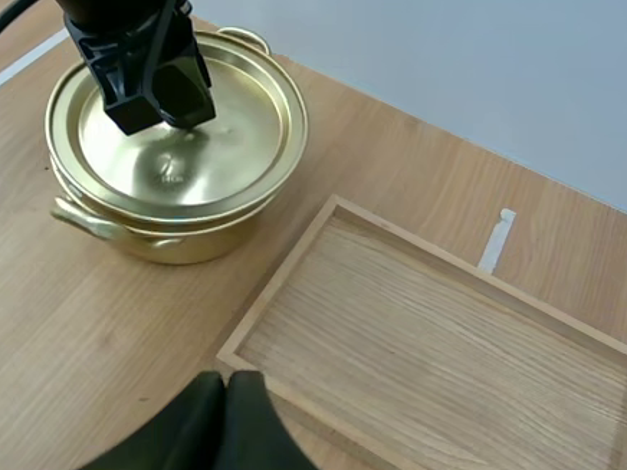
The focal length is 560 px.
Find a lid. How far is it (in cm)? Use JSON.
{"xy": [166, 174], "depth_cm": 35.8}
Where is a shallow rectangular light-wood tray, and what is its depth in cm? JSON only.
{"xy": [505, 410], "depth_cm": 36.1}
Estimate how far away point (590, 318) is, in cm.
41.7
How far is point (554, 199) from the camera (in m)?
0.48
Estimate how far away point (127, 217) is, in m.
0.33
